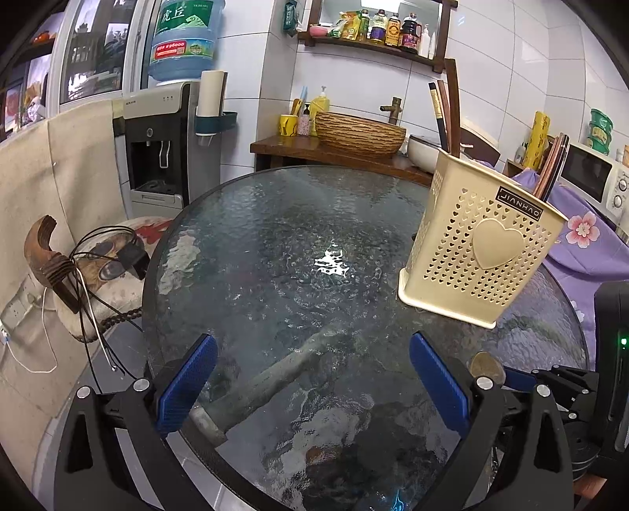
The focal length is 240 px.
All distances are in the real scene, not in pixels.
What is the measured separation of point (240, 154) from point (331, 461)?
3.407 ft

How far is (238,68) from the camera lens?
0.68 meters

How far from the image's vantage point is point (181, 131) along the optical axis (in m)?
0.61

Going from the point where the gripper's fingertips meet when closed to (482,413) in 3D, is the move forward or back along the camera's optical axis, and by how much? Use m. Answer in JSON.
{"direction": "back", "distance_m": 0.082}

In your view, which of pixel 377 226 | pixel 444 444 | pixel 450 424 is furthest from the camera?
pixel 377 226

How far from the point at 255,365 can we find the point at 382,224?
1.004ft

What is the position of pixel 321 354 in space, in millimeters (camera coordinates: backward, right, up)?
(-187, 6, -73)

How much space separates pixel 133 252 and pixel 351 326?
38.3cm

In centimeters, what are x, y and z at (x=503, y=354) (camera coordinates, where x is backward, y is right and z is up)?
(-19.4, 21.1, -10.0)

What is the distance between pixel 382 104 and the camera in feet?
3.29

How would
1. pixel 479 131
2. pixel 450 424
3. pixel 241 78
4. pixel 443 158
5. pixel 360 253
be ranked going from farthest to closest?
pixel 479 131, pixel 241 78, pixel 360 253, pixel 443 158, pixel 450 424

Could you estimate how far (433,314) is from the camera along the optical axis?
0.24 meters

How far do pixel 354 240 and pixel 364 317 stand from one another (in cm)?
13.8

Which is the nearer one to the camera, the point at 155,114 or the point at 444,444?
the point at 444,444

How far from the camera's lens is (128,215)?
0.81 m

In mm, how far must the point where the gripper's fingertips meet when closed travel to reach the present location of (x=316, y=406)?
69

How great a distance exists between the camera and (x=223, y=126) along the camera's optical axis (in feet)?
2.29

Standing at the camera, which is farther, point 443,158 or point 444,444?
point 443,158

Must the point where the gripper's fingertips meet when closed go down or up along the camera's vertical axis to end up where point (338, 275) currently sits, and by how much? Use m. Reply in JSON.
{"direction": "up", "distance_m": 0.023}

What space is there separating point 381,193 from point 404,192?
0.09 meters

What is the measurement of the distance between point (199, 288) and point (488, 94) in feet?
5.02

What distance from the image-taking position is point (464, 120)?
80.5 centimetres

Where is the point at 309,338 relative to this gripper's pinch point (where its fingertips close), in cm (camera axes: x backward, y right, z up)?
(-6.8, -0.3, -2.8)

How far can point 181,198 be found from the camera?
758 mm

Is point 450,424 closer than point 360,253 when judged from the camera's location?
Yes

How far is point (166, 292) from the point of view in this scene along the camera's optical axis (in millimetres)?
211

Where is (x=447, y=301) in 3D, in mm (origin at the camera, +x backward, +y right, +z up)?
(-226, 141, -38)
